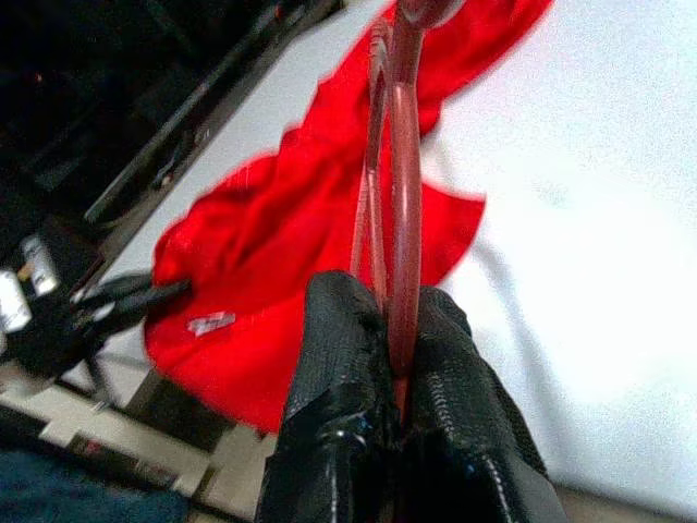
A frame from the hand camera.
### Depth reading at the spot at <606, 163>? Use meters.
The depth is 0.207 m.

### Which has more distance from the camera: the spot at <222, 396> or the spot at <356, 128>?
That would be the spot at <356, 128>.

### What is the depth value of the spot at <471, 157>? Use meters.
It's about 0.270 m away.

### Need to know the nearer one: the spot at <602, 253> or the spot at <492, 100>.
The spot at <602, 253> is in front.

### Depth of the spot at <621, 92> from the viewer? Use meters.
About 0.230 m from the camera.

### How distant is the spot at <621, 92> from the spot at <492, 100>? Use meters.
Looks like 0.083 m.

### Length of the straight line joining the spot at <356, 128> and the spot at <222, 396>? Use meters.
It comes to 0.204 m.

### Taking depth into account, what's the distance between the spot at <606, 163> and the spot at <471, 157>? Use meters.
Roughly 0.081 m.

